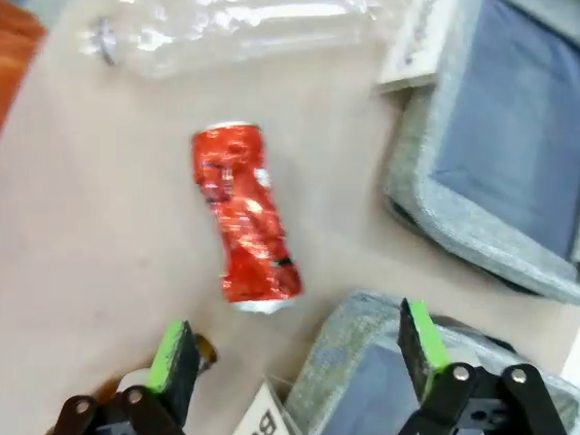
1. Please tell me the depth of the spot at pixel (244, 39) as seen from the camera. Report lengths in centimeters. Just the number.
28.5
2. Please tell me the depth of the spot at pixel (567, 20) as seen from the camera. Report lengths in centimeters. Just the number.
27.4
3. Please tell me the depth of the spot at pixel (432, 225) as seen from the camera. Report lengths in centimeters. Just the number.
20.9
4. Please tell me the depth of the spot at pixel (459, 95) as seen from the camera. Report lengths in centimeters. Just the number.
28.3
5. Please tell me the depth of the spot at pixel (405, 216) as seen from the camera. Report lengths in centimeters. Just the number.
27.8
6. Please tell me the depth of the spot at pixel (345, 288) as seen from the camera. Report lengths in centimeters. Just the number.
28.4
